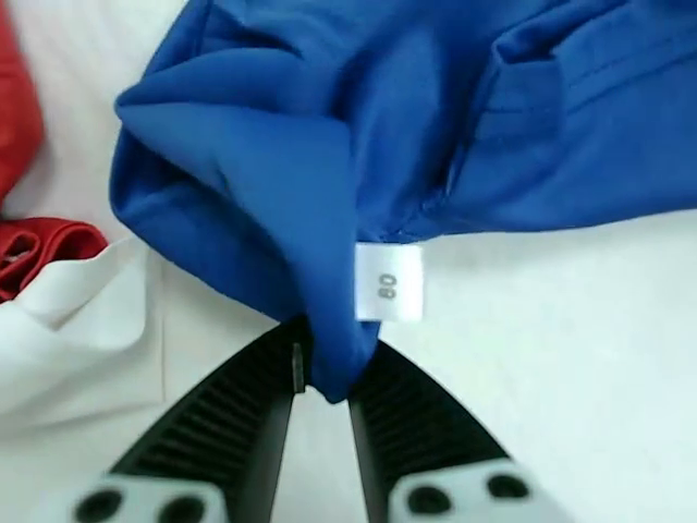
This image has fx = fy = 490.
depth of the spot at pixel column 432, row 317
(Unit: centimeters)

16.1

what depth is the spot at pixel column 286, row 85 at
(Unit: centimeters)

13.5

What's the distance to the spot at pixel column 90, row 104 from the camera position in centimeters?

16.8

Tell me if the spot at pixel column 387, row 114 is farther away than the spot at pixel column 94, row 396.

nope

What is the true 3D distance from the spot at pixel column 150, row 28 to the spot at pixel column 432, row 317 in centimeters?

13.0

